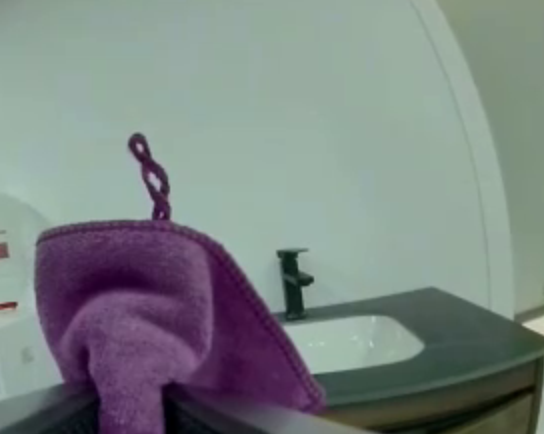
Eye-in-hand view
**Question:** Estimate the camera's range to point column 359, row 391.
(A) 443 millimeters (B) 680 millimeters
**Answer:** A

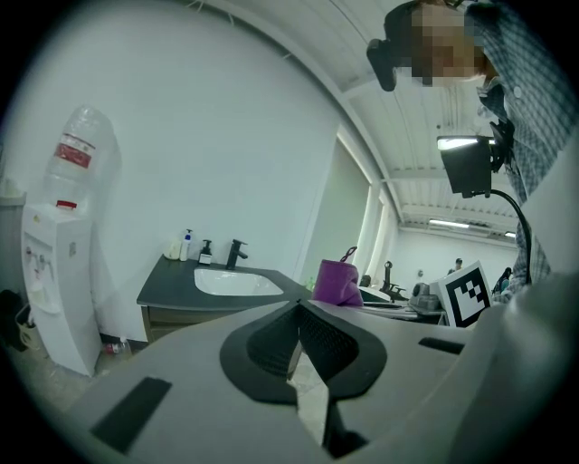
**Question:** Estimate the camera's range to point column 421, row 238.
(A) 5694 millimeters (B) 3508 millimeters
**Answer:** B

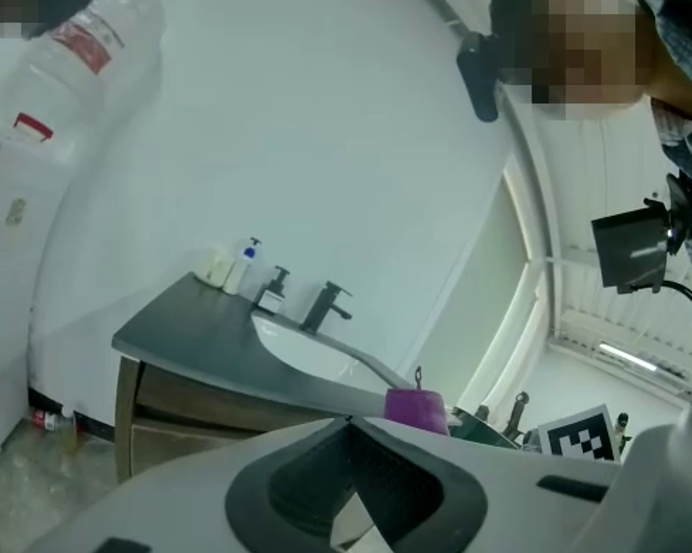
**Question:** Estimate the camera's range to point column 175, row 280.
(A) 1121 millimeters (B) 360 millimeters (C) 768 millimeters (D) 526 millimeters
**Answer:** D

